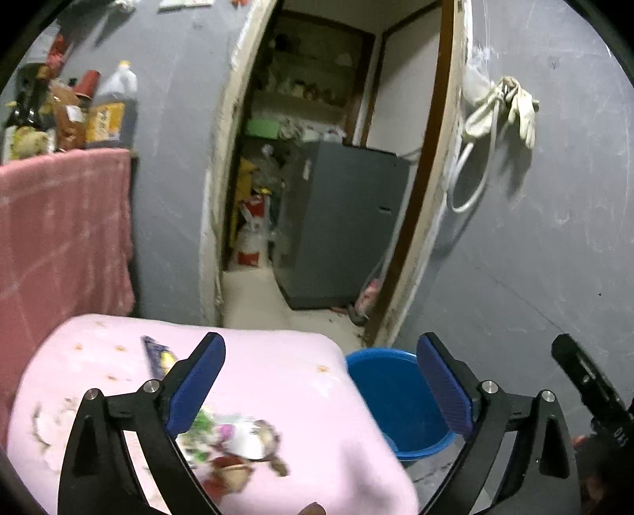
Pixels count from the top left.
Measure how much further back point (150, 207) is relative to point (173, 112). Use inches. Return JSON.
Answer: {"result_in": 3.5}
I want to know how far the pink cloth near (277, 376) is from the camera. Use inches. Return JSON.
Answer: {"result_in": 10.7}
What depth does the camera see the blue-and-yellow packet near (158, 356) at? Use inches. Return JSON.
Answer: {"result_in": 8.3}
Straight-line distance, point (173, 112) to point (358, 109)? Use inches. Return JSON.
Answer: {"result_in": 62.2}
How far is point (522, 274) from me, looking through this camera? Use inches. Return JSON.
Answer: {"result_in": 21.0}
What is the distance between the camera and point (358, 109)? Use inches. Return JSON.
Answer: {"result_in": 62.7}
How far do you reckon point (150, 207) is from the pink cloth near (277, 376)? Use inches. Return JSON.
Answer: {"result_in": 22.1}
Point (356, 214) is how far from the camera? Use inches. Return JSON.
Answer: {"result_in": 43.7}
